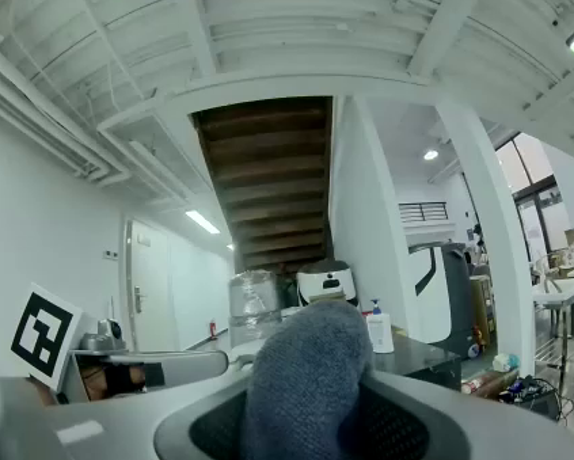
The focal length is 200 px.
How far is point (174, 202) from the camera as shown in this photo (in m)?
2.905

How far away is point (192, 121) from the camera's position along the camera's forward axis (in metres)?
1.706

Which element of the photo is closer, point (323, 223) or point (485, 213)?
point (485, 213)

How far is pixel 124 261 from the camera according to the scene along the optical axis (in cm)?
218.1

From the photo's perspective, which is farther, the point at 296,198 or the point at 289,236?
the point at 289,236

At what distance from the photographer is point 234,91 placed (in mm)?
1495

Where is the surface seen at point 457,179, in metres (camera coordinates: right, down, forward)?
(5.761, -1.994, 5.749)

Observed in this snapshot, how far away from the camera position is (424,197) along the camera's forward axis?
241.32 inches

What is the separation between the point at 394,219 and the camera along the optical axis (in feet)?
4.119

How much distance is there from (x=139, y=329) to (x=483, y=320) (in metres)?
3.667

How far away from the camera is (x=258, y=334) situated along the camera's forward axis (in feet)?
5.691

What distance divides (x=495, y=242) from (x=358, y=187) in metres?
1.196

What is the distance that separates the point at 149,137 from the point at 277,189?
4.769 ft

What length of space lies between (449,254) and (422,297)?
1.497ft

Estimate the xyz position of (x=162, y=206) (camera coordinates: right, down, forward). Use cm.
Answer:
(-185.6, -38.9, 293.1)

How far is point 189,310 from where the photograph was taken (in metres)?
3.331

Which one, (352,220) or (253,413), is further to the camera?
(352,220)

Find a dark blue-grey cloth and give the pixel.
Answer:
(300, 414)
